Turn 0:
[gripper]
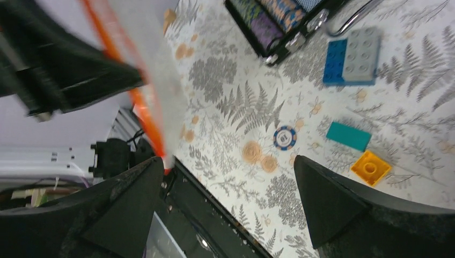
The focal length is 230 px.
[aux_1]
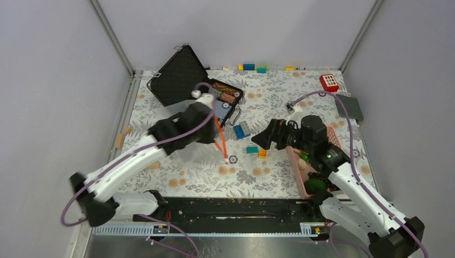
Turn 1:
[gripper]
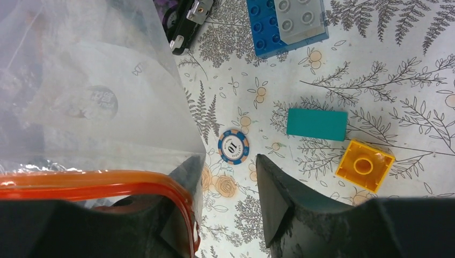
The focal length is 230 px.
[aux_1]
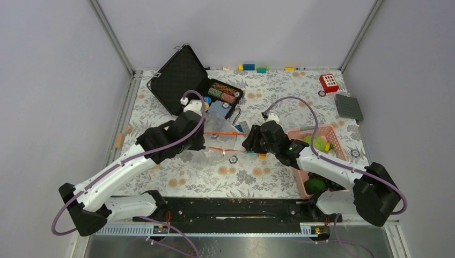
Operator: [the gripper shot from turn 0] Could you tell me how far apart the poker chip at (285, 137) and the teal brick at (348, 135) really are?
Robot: Just about 3.8 inches.
